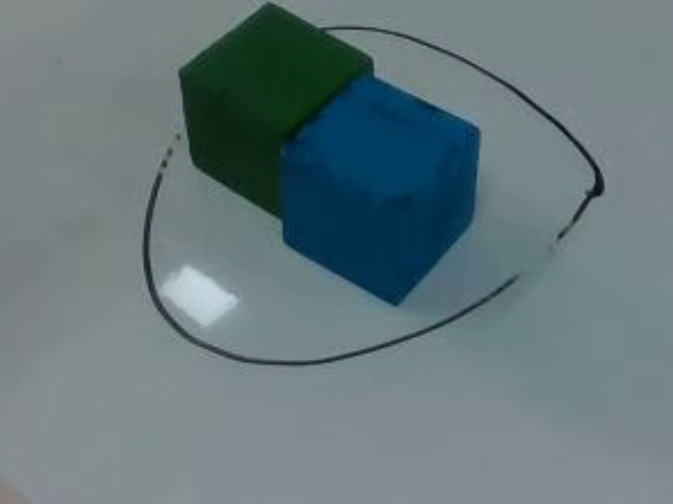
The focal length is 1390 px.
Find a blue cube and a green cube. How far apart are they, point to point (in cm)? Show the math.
Blue cube: pixel (379, 174), depth ≈ 45.5 cm
Green cube: pixel (272, 71), depth ≈ 48.6 cm
Offset in the image plane ≈ 5.3 cm
Depth offset = 48.6 - 45.5 = 3.1 cm
Distance = √(offset in the image plane² + depth offset²) = √(5.3² + 3.1²) = 6.1 cm
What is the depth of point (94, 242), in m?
0.498
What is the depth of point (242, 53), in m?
0.492
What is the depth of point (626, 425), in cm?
45.4
